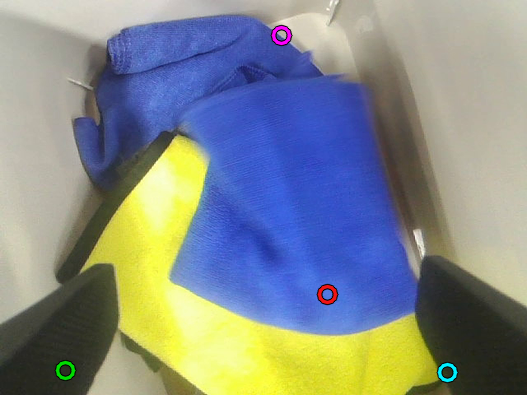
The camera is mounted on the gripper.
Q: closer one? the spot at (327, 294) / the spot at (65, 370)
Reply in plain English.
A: Comparing the spot at (327, 294) with the spot at (65, 370), the nearer to the camera is the spot at (65, 370).
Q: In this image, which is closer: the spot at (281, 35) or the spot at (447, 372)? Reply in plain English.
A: Of the spot at (281, 35) and the spot at (447, 372), the camera is closer to the spot at (447, 372).
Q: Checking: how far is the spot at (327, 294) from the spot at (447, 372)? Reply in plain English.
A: distance from the spot at (327, 294) to the spot at (447, 372) is roughly 13 cm
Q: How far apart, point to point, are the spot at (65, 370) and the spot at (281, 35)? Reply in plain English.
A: The estimated distance from the spot at (281, 35) to the spot at (65, 370) is 30 cm.
